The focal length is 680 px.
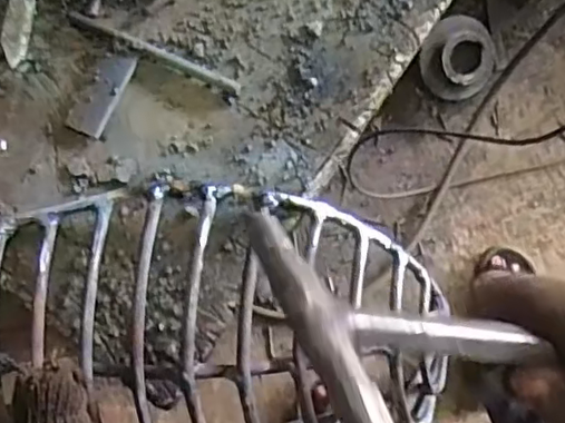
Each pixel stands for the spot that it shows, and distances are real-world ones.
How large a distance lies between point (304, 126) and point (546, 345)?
131mm

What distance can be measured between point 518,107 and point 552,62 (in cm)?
9.3

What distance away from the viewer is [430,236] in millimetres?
1176

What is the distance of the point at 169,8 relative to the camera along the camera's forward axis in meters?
0.307

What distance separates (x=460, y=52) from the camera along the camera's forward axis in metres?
1.135

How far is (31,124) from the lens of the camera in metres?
0.299

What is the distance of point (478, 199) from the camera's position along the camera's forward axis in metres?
1.179

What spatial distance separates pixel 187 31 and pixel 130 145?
0.190 feet

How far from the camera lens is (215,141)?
0.295 metres

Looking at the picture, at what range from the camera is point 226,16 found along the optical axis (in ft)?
1.001

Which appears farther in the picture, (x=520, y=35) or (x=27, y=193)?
(x=520, y=35)

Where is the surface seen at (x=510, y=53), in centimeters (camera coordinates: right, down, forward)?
(39.1, -27.1, 119.5)

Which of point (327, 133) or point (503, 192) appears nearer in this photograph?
point (327, 133)

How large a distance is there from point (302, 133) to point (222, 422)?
36.59 inches

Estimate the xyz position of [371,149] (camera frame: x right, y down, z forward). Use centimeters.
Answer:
(15.4, -10.7, 119.0)

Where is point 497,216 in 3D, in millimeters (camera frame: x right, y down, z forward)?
(364, 9, 1177)

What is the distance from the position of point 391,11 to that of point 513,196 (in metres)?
0.947

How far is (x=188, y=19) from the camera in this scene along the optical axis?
0.305m

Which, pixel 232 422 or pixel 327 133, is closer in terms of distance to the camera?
pixel 327 133

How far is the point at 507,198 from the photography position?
1.179 m

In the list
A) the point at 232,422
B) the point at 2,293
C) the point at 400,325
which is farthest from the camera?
the point at 232,422

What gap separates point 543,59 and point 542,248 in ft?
1.065

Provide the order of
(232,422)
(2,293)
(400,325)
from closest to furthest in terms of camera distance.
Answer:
1. (400,325)
2. (2,293)
3. (232,422)
